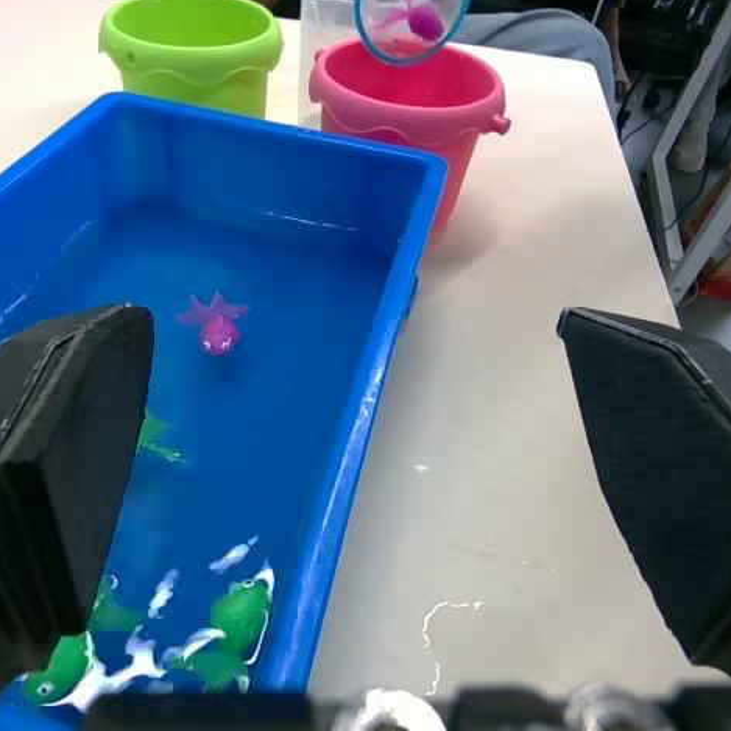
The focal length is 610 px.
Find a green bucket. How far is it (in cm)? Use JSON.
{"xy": [161, 30], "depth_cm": 44.8}
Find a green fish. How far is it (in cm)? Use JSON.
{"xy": [240, 613], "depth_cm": 20.6}
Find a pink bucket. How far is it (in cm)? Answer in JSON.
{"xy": [365, 111], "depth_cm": 34.2}
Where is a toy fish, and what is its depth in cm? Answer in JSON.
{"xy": [220, 334], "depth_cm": 28.9}
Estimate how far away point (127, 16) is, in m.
0.41
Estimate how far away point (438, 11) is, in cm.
35.5
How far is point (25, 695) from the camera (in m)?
0.18
